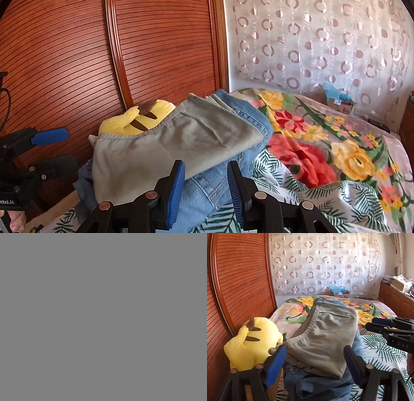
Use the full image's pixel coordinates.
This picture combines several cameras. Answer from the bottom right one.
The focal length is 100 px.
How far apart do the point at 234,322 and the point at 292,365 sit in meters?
0.57

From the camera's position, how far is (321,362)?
14.7 cm

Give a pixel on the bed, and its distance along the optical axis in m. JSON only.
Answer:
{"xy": [380, 355], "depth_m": 0.239}

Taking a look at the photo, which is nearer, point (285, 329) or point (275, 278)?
point (285, 329)

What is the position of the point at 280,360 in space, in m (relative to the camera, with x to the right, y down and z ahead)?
(-0.031, 0.044, 0.091)

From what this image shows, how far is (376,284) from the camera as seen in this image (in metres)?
1.68

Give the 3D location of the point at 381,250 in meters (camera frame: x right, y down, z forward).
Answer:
(1.442, -1.428, 1.295)

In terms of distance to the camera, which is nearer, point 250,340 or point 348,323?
point 348,323

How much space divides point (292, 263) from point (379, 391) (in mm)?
2044

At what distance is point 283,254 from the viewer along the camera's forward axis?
1.59m

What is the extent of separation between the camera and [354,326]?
0.22 metres

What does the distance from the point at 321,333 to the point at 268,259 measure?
1067 millimetres

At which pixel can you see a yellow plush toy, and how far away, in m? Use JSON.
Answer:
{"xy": [253, 340], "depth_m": 0.406}

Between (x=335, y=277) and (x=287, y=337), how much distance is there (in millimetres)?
1605

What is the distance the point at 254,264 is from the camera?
2.153 feet

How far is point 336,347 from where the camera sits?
0.17 m

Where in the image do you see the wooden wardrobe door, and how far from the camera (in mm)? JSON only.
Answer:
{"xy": [240, 279], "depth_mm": 533}

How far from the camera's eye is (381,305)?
1133 millimetres

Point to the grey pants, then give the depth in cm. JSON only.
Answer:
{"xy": [325, 338], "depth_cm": 19.1}

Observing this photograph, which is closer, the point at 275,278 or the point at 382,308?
the point at 382,308

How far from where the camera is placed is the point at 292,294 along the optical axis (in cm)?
202.1
